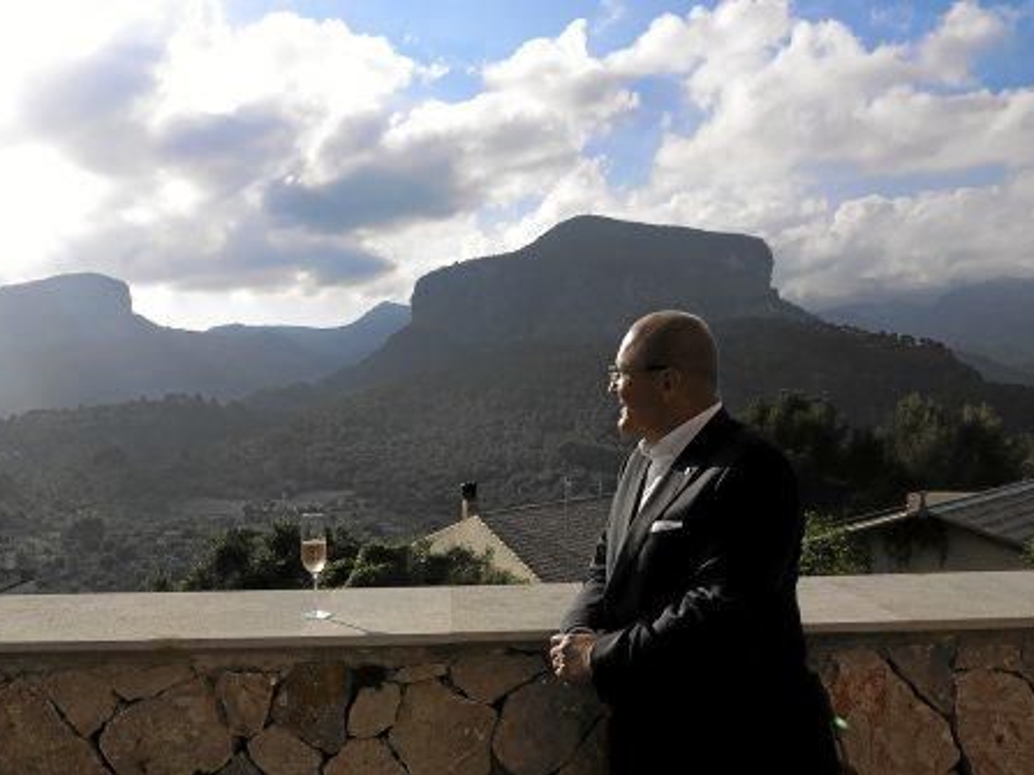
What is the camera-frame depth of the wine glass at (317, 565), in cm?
268.6
